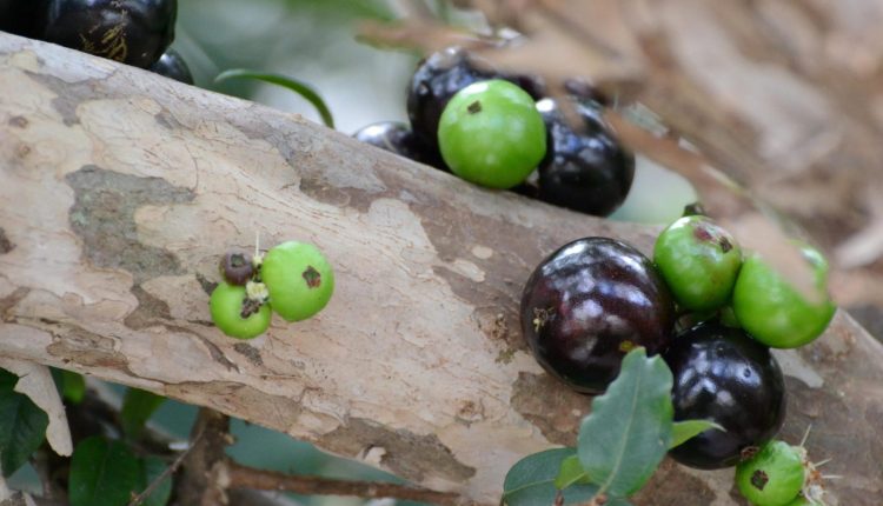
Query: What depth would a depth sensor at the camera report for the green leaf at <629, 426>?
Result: roughly 20.0cm
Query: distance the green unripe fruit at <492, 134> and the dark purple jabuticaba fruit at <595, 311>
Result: roughly 3.8cm
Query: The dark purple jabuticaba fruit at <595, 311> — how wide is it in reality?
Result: roughly 2.2cm
